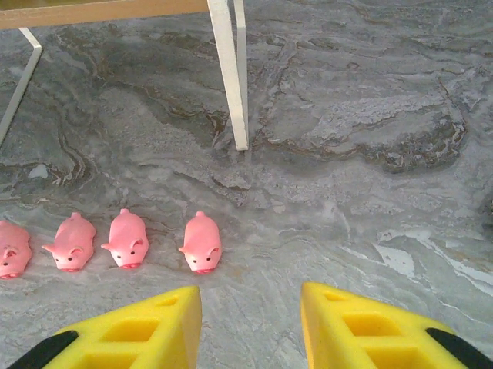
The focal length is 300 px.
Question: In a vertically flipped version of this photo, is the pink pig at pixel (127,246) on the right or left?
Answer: Left

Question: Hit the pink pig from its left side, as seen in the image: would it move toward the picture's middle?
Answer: Yes

